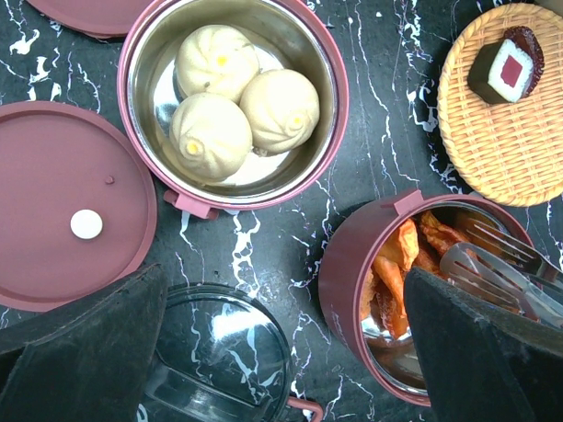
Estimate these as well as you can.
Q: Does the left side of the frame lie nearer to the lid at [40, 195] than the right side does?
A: yes
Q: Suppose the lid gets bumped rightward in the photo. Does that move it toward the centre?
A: yes
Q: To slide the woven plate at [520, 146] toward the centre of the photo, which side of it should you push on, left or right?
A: right
